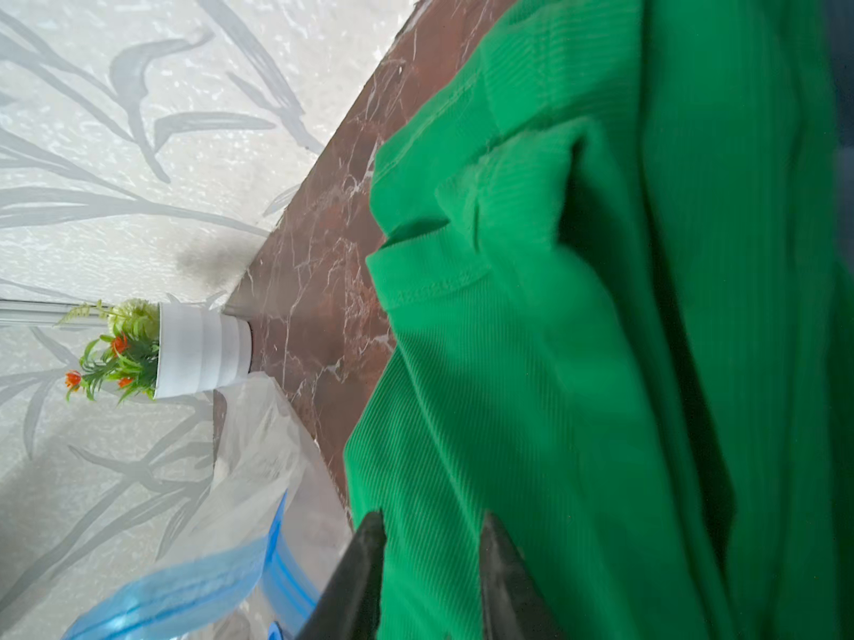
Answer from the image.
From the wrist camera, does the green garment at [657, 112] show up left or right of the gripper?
Should be right.
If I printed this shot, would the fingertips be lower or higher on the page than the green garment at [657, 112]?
In the shot, the fingertips appear lower than the green garment at [657, 112].
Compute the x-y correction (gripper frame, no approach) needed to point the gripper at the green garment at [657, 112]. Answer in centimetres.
Move 5.1 cm to the right and 9.1 cm up.
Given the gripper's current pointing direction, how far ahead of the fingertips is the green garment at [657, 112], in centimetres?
It's 2.9 cm.
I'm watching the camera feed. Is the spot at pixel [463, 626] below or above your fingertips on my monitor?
In the picture, the spot at pixel [463, 626] is below the fingertips.
